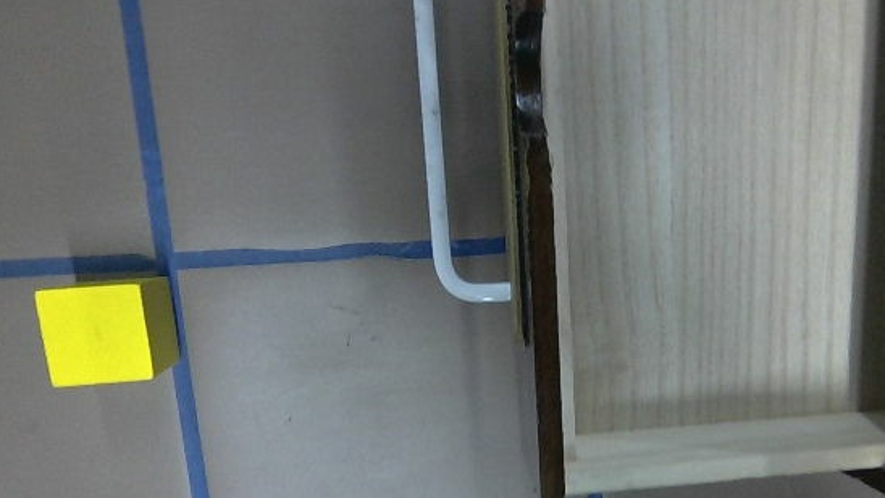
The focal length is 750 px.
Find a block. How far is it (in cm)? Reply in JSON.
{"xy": [107, 330], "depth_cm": 37.2}
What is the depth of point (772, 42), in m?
0.327
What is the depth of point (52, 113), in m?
0.398
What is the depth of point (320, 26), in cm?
41.2
